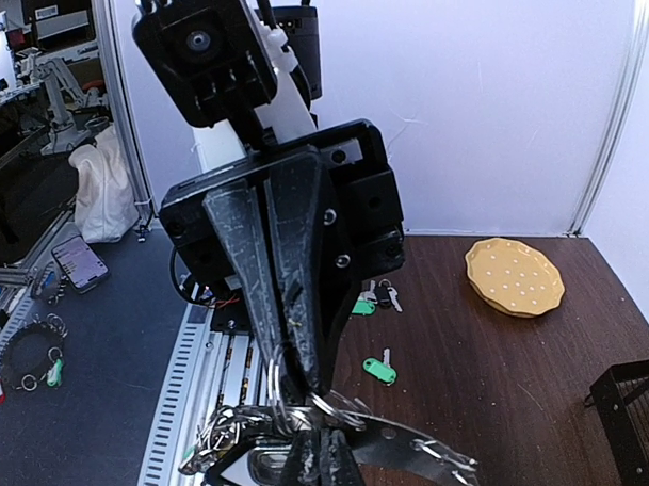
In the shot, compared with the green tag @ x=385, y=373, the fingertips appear lower.
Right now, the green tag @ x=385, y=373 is 39.2 cm from the gripper tips.
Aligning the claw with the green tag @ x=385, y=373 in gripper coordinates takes 9.2 cm to the right and 24.4 cm down.
